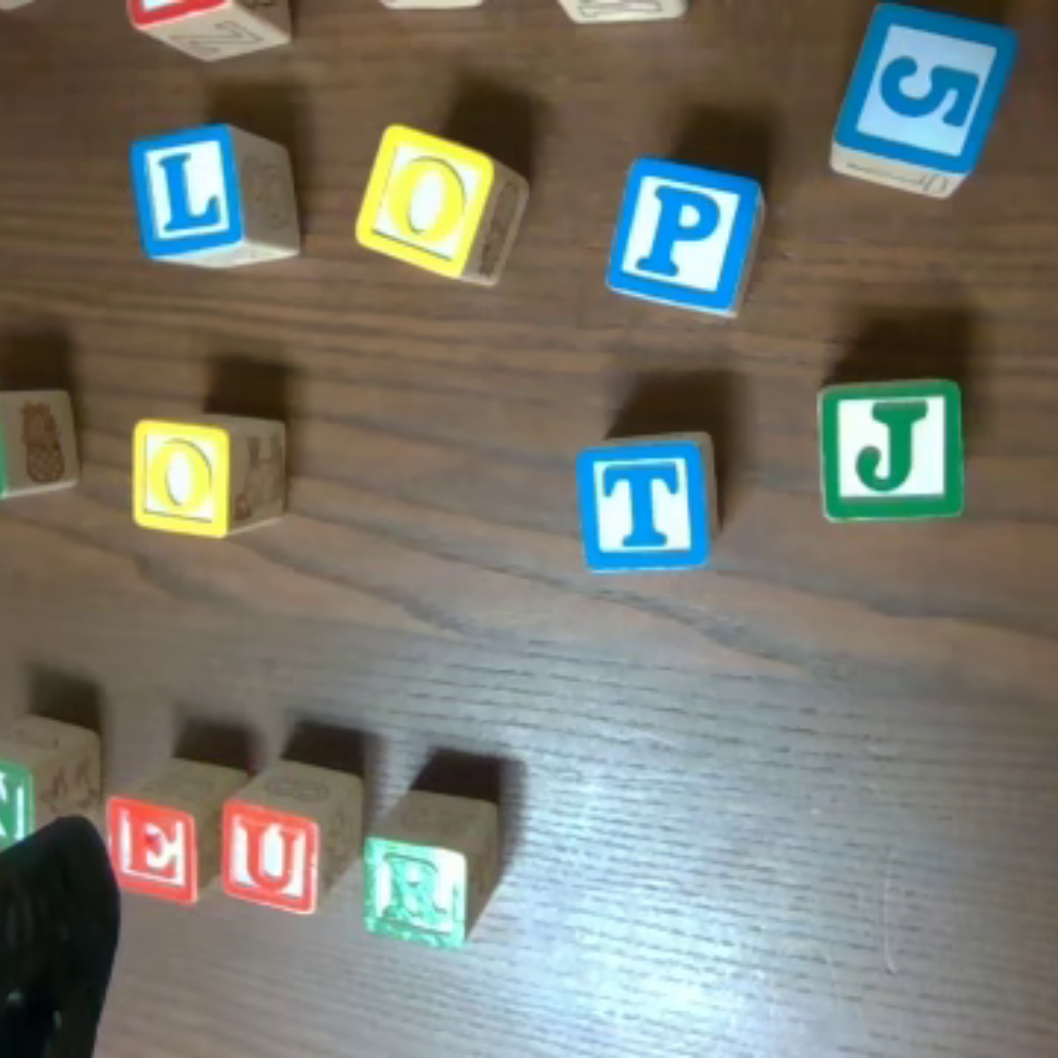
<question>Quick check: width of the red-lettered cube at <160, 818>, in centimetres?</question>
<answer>3.5 cm</answer>
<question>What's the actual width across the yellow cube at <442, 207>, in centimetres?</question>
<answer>3.8 cm</answer>
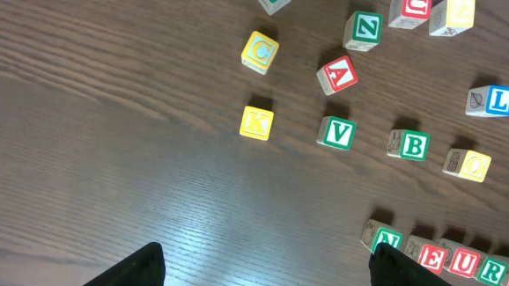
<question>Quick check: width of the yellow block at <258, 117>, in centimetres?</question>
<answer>3.0 cm</answer>
